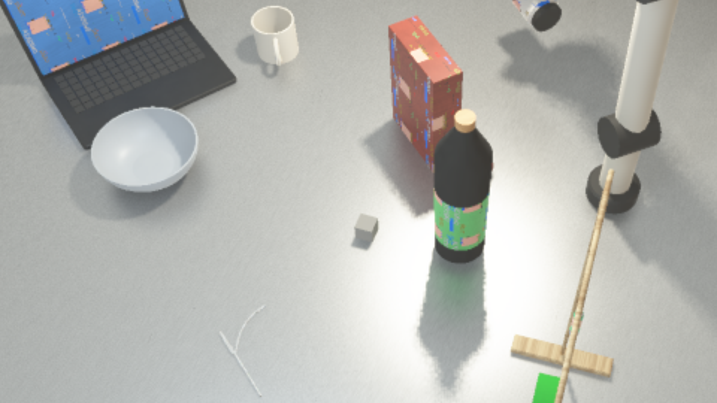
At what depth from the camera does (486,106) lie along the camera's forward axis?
165.6cm

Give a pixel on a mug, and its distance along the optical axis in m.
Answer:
(275, 44), 1.693 m

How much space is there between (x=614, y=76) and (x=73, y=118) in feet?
3.38

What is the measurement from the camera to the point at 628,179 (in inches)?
56.65

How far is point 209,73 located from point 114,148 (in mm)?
244

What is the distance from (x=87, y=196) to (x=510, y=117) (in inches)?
30.52

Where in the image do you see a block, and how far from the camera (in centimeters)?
(366, 227), 146.2 centimeters

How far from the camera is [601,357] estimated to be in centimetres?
130.3

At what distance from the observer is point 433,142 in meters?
1.50

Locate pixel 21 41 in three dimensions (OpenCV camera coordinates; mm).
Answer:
(-608, -290, 1687)

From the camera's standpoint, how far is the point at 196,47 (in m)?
1.78

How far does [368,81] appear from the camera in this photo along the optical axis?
1715mm

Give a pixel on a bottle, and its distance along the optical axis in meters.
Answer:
(462, 190), 1.285 meters

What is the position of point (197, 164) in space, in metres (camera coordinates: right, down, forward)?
(-0.285, -0.064, 1.611)

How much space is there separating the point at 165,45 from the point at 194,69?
3.73 inches

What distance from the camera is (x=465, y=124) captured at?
1.21 m

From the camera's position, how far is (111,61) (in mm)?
1768
